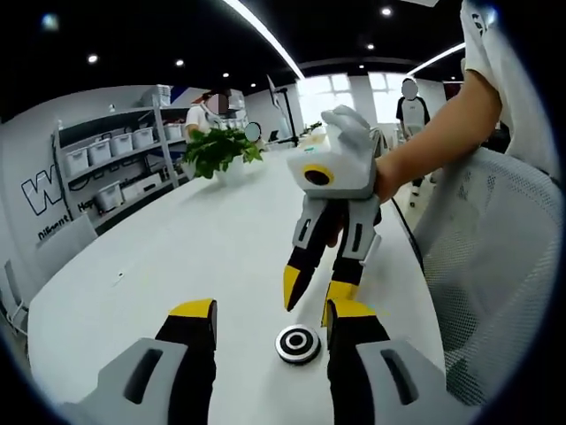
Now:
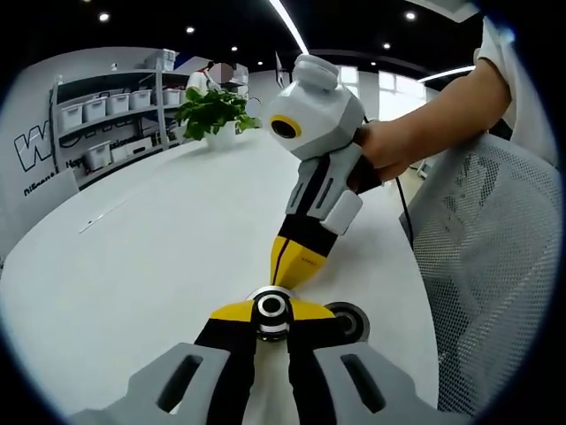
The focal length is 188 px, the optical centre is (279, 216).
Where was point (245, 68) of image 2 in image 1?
[240, 93]
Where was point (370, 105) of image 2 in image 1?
[367, 108]
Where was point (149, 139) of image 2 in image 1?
[157, 175]
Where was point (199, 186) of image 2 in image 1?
[221, 229]
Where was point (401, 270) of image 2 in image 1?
[411, 287]
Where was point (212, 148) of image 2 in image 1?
[223, 183]
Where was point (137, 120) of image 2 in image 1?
[143, 158]
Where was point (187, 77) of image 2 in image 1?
[185, 110]
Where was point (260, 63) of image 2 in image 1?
[253, 85]
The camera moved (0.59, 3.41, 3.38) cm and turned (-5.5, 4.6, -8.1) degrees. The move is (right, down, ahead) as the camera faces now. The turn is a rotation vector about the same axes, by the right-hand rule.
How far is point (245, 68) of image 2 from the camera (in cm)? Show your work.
In image 1: (240, 93)
Lens distortion: too large to triangulate
Depth by eye ≈ 386.4 cm
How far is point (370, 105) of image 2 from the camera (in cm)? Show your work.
In image 1: (367, 108)
Lens distortion: too large to triangulate
Depth by eye ≈ 438.2 cm
